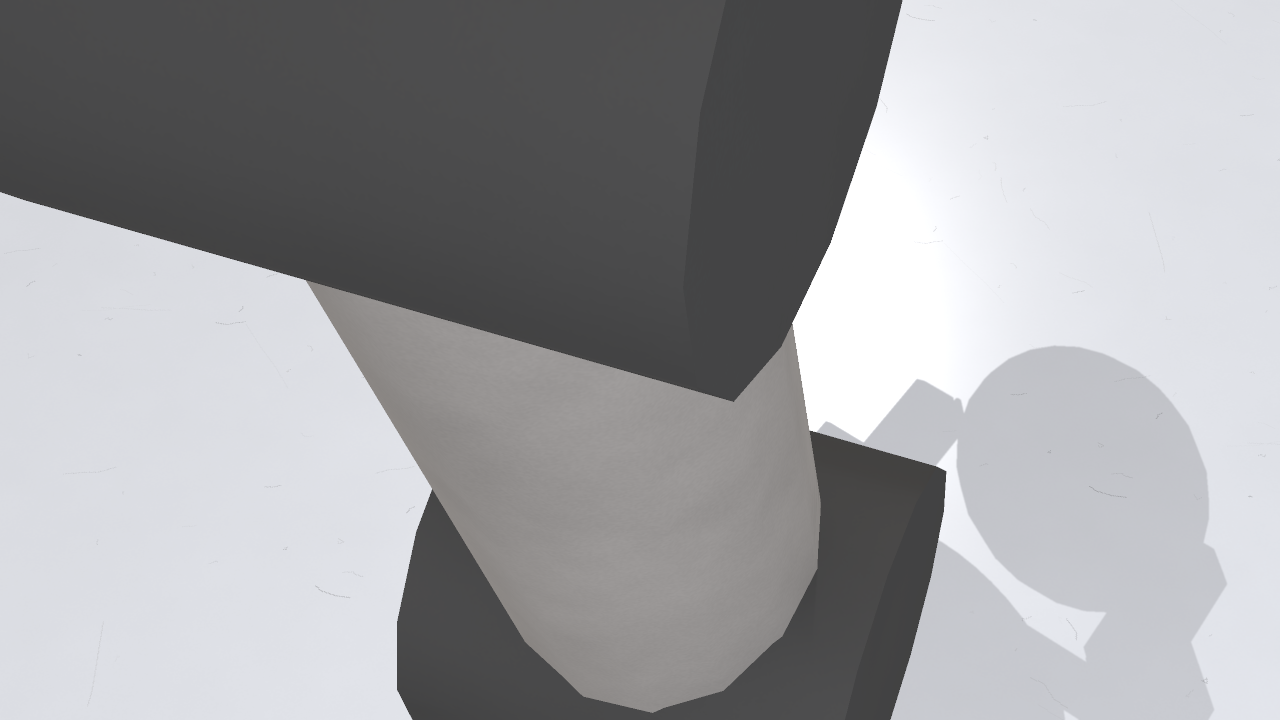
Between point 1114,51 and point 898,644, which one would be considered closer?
point 898,644

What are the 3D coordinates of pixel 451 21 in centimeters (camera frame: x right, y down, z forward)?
(-1.9, -3.4, 21.5)

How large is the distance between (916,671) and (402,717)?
0.160m

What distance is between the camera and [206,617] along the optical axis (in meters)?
0.686

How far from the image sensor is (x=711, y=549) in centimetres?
37.8

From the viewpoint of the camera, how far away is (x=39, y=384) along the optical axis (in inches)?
29.76

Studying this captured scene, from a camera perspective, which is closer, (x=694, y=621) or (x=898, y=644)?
(x=694, y=621)

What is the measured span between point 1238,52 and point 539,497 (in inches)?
24.15

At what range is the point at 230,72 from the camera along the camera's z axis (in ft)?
0.746

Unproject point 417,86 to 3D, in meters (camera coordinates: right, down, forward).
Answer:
(-0.023, -0.028, 0.219)

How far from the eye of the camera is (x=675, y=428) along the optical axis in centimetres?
32.9

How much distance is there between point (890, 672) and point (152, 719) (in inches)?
10.56

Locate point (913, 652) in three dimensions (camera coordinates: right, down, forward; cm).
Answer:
(8.6, 9.2, 67.5)

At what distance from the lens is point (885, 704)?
19.78 inches

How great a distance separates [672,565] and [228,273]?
453 mm

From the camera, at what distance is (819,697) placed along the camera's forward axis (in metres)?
0.440

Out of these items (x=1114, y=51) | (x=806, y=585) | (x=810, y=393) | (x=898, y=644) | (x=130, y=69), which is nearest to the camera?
(x=130, y=69)

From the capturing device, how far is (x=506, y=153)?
22.0 cm

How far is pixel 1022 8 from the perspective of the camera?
0.897 meters

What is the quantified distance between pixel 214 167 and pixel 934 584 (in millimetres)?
487

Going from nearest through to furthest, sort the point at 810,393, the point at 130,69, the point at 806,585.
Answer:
1. the point at 130,69
2. the point at 806,585
3. the point at 810,393

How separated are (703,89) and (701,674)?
0.796 ft
